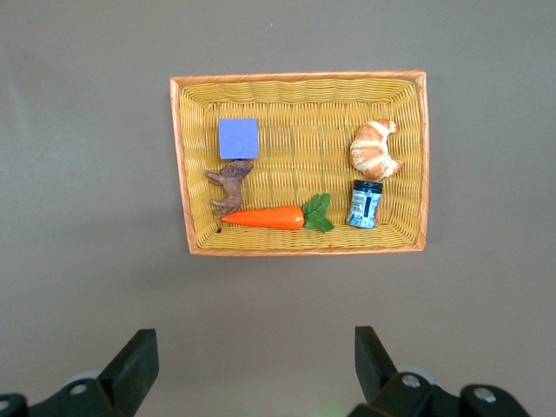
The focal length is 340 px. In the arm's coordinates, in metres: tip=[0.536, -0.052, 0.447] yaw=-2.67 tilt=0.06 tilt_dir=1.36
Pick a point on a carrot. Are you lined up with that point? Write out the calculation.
Carrot: at (287, 217)
Spot straight below the gripper: (280, 203)
Gap right in the picture ~ 0.011 m
Gap up in the picture ~ -0.022 m
Picture right, in the arm's axes = (cos(yaw), sin(yaw)) = (cos(-2.67), sin(-2.67)) = (-0.891, -0.454)
Picture up, in the arm's axes = (-sin(yaw), cos(yaw)) = (0.454, -0.891)
Move = gap right * picture right + gap up * picture up = 0.011 * (-0.891, -0.454) + (-0.022) * (0.454, -0.891) = (-0.020, 0.015) m
Goal = tip + move = (0.536, -0.052) + (-0.020, 0.015) = (0.516, -0.037) m
Distance to move = sqrt((-0.020)**2 + 0.015**2) = 0.025 m
Lined up (within 0.02 m)? 0.025 >= 0.02, so no
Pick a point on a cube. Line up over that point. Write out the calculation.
Cube: at (238, 134)
Spot straight below the gripper: (280, 203)
Gap right in the picture ~ -0.064 m
Gap up in the picture ~ 0.119 m
Picture right, in the arm's axes = (cos(yaw), sin(yaw)) = (cos(-2.67), sin(-2.67)) = (-0.891, -0.454)
Picture up, in the arm's axes = (-sin(yaw), cos(yaw)) = (0.454, -0.891)
Move = gap right * picture right + gap up * picture up = -0.064 * (-0.891, -0.454) + 0.119 * (0.454, -0.891) = (0.111, -0.077) m
Goal = tip + move = (0.536, -0.052) + (0.111, -0.077) = (0.647, -0.129) m
Distance to move = sqrt(0.111**2 + (-0.077)**2) = 0.135 m
Lined up to begin with (within 0.02 m)? 0.135 >= 0.02, so no
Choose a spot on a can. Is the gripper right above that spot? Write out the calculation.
Can: at (367, 191)
Spot straight below the gripper: (280, 203)
Gap right in the picture ~ 0.147 m
Gap up in the picture ~ 0.024 m
Picture right, in the arm's axes = (cos(yaw), sin(yaw)) = (cos(-2.67), sin(-2.67)) = (-0.891, -0.454)
Picture up, in the arm's axes = (-sin(yaw), cos(yaw)) = (0.454, -0.891)
Move = gap right * picture right + gap up * picture up = 0.147 * (-0.891, -0.454) + 0.024 * (0.454, -0.891) = (-0.120, -0.088) m
Goal = tip + move = (0.536, -0.052) + (-0.120, -0.088) = (0.416, -0.140) m
Distance to move = sqrt((-0.120)**2 + (-0.088)**2) = 0.149 m
Lined up (within 0.02 m)? 0.149 >= 0.02, so no
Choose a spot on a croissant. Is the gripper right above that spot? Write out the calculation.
Croissant: at (369, 158)
Spot straight below the gripper: (280, 203)
Gap right in the picture ~ 0.148 m
Gap up in the picture ~ 0.078 m
Picture right, in the arm's axes = (cos(yaw), sin(yaw)) = (cos(-2.67), sin(-2.67)) = (-0.891, -0.454)
Picture up, in the arm's axes = (-sin(yaw), cos(yaw)) = (0.454, -0.891)
Move = gap right * picture right + gap up * picture up = 0.148 * (-0.891, -0.454) + 0.078 * (0.454, -0.891) = (-0.096, -0.137) m
Goal = tip + move = (0.536, -0.052) + (-0.096, -0.137) = (0.440, -0.189) m
Distance to move = sqrt((-0.096)**2 + (-0.137)**2) = 0.167 m
Lined up (within 0.02 m)? 0.167 >= 0.02, so no
